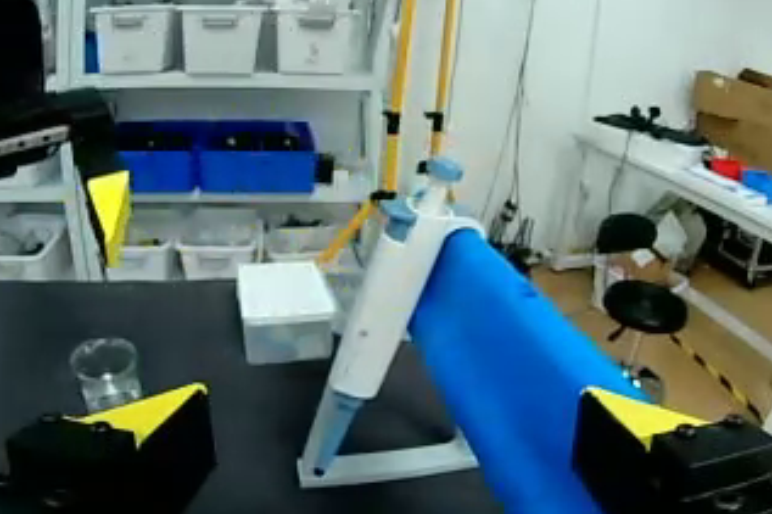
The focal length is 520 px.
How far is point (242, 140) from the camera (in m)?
2.07
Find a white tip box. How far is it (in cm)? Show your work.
Position in the image: (286, 308)
Endpoints: (239, 316), (336, 307)
Apparent size = √((336 − 239)² + (316 − 307)²) = 97 px
Real size ≈ 10.8 cm
Distance from the camera = focal length × real size ÷ apparent size = 520 × 10.8 ÷ 97 = 57.9 cm
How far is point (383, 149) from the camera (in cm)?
182.0
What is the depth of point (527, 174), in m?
2.72
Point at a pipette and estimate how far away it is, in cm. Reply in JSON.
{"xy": [390, 288], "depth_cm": 26.1}
